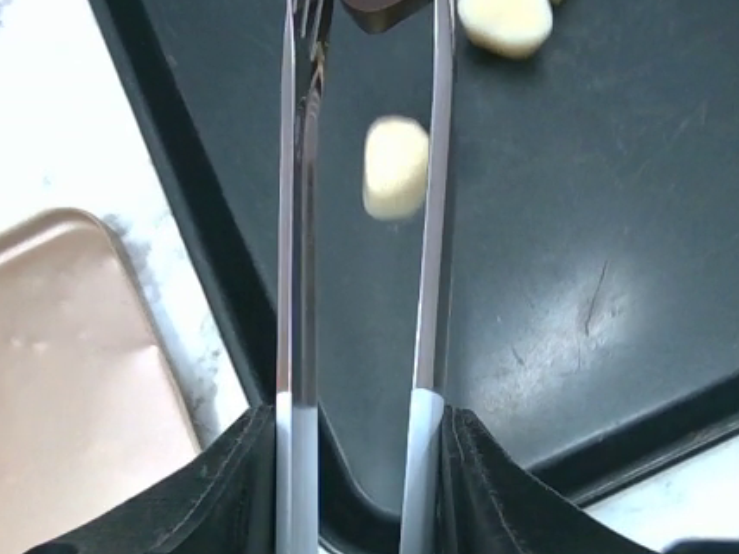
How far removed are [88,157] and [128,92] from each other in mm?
42

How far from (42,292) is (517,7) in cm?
20.6

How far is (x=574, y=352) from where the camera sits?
0.221m

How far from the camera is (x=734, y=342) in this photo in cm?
21.1

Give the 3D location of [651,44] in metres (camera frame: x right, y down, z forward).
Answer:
(0.102, -0.084, 0.249)

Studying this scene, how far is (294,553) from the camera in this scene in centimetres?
12.0

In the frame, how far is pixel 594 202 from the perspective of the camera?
0.772ft

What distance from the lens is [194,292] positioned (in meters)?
0.257

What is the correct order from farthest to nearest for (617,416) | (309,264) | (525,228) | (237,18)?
1. (237,18)
2. (525,228)
3. (617,416)
4. (309,264)

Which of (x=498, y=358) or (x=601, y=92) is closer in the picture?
(x=498, y=358)

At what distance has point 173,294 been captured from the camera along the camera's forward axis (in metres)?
0.258

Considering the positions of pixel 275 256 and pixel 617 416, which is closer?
pixel 617 416

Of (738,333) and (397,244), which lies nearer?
(738,333)

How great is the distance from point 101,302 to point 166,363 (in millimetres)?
39

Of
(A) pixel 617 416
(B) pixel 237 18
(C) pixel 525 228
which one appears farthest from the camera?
(B) pixel 237 18

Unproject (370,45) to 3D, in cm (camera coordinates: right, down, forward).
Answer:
(0.1, -8.9, 27.1)

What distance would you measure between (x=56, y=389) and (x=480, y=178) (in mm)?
175

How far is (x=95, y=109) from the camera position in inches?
11.39

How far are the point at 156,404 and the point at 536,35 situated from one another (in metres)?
0.187

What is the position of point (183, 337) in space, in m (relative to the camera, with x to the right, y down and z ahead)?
(-0.069, 0.023, 0.252)

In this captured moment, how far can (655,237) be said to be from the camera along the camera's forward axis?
0.747ft

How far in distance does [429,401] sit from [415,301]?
0.371 ft

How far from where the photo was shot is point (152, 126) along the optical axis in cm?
25.0
